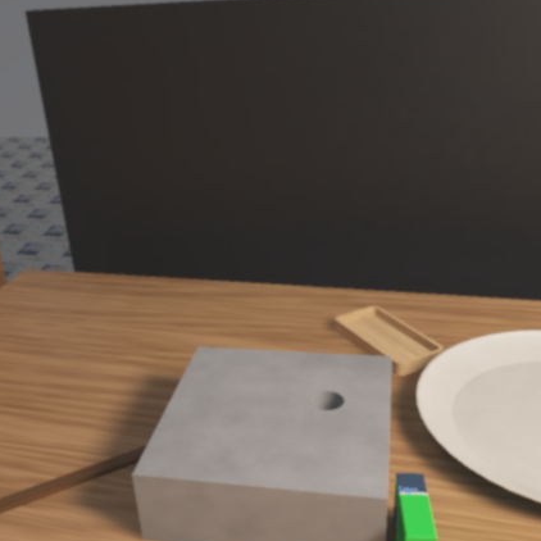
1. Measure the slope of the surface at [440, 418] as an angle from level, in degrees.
26°.
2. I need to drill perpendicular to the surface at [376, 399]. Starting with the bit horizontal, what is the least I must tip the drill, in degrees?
90°.
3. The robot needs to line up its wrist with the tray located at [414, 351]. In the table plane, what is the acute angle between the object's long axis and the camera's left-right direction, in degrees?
61°.
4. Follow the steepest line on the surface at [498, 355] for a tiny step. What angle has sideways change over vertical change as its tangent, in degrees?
65°.
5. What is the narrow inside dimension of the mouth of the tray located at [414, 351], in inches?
2.1 inches.
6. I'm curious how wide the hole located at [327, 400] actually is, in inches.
1.1 inches.
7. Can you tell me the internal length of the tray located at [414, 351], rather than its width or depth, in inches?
4.5 inches.
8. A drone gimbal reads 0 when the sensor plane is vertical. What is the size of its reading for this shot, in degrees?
24°.
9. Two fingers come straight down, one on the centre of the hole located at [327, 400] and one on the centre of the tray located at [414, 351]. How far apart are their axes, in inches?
8.4 inches.
